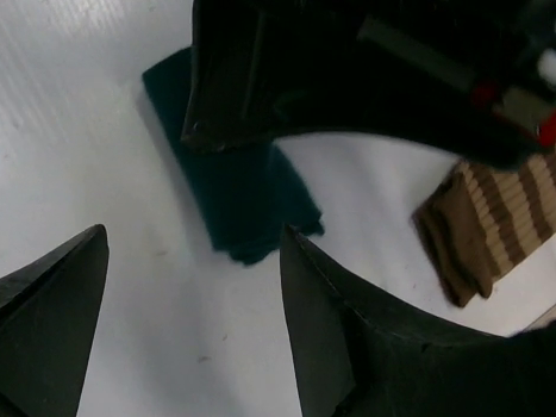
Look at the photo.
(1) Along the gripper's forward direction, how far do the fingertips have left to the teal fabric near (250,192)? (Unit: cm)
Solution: roughly 3.8 cm
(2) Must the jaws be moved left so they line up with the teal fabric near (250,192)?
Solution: no
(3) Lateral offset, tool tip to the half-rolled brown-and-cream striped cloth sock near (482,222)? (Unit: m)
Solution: right by 0.162 m
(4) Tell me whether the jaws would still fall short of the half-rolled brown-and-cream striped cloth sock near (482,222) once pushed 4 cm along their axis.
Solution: yes
